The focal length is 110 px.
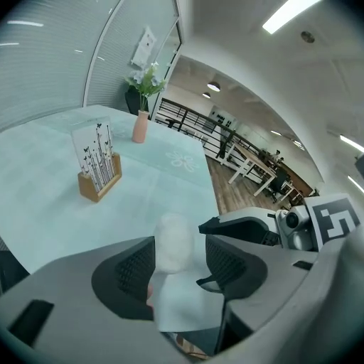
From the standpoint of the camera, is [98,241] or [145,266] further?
[98,241]

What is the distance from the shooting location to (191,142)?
0.76 m

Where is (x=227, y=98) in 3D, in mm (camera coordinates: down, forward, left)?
(-2781, 2864, -1501)

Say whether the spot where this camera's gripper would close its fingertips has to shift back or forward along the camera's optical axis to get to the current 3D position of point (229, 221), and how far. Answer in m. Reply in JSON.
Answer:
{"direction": "forward", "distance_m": 0.032}

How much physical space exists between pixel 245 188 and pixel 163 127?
103.16 inches

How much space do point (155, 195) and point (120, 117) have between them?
2.309 feet

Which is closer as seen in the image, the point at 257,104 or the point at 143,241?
the point at 143,241

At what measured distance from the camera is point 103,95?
71.0 cm

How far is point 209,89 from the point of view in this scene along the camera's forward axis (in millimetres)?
2796

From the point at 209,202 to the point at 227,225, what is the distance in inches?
7.42

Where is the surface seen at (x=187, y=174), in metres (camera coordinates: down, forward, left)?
(-0.028, 0.396, -0.020)

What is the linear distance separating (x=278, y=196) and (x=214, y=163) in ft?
8.72

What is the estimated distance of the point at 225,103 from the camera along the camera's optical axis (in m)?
2.98

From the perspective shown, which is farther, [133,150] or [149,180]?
[133,150]

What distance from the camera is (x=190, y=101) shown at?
3166 mm

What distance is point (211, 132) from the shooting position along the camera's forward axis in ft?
10.31

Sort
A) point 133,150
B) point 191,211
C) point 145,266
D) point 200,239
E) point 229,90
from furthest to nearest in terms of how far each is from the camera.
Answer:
point 229,90 → point 133,150 → point 191,211 → point 200,239 → point 145,266

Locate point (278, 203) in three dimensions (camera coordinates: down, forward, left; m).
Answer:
(0.781, 3.010, -3.456)

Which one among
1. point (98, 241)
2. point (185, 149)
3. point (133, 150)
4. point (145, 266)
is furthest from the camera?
point (185, 149)

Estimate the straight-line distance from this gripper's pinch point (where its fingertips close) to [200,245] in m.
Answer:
0.13

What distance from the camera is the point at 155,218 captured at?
0.22 metres

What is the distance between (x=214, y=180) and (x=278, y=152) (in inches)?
144.52

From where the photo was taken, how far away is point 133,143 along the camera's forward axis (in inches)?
16.35

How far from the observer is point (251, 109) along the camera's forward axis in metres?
2.89

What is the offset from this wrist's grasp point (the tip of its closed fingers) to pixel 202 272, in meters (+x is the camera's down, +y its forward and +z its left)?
(0.116, 0.054, -0.031)

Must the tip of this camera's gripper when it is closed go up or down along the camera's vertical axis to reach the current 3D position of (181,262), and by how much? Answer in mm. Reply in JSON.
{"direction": "down", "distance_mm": 33}

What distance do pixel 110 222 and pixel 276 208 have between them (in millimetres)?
3913
